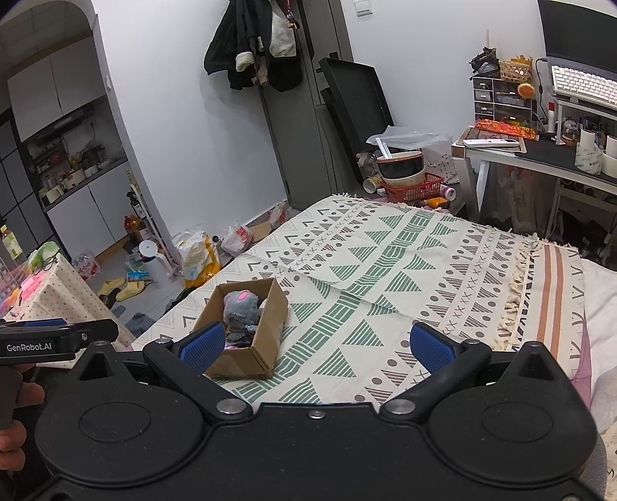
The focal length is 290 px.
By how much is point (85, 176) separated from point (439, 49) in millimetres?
2825

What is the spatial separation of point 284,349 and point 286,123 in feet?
5.190

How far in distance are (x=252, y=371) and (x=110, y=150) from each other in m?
2.923

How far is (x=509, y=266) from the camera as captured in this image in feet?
1.912

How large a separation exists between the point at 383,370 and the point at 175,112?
1622 mm

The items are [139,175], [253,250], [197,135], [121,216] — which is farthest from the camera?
[121,216]

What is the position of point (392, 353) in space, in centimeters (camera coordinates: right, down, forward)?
(13.8, 18.1, 49.2)

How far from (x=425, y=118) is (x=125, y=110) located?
4.944 ft

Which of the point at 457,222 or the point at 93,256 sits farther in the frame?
the point at 93,256

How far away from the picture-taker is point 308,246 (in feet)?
2.804

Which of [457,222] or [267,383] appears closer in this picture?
[267,383]

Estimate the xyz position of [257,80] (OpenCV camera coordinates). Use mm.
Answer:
(-340, -996, 1418)

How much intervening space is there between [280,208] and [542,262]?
5.548ft

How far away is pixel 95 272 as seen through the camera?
6.650ft

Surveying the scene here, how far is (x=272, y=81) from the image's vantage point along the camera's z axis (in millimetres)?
1420

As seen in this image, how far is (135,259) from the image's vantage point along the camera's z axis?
5.721ft

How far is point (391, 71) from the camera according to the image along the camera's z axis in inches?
42.88

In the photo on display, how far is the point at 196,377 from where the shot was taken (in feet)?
0.218

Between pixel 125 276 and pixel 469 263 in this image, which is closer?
pixel 469 263

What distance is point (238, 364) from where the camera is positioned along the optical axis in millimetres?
481

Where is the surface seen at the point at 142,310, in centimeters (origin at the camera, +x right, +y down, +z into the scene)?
(-106.2, 34.6, 149.4)

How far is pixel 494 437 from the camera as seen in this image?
0.040 meters

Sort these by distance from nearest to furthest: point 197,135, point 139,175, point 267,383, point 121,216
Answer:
point 267,383 → point 139,175 → point 197,135 → point 121,216
